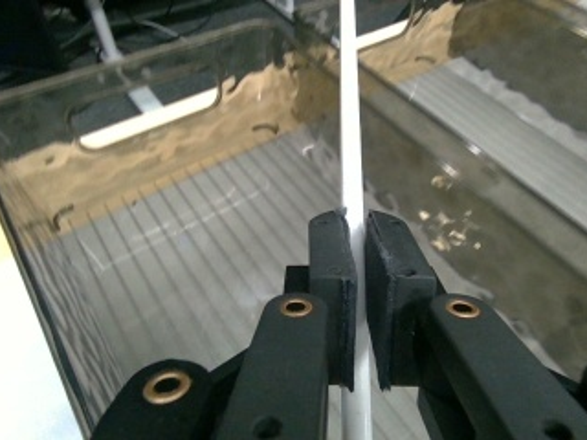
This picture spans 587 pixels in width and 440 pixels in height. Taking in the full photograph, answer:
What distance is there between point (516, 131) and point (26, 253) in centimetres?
31.2

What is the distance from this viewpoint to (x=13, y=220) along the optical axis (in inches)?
5.53

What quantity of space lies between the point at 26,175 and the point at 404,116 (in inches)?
7.54

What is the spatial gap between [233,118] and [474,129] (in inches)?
7.02

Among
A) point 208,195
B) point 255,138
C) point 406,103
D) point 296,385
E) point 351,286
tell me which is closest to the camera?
point 296,385

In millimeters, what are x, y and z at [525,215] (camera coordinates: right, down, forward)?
(94, -2, 154)

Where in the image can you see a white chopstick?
[349, 138]

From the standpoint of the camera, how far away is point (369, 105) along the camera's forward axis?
0.19 meters

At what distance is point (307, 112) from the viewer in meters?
0.25

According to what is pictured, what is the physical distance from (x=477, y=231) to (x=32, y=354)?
21.0cm

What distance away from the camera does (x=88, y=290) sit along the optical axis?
0.21m

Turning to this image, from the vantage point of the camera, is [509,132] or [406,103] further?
[509,132]

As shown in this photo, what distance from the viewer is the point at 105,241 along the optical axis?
22.7 centimetres

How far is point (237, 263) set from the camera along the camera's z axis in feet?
0.72

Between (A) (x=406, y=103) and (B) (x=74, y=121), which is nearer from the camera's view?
(A) (x=406, y=103)

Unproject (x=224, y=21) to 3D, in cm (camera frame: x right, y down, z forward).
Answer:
(-29.1, -85.1, 171.8)

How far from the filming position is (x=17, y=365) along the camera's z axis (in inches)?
7.42

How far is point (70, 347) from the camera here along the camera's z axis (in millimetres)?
122
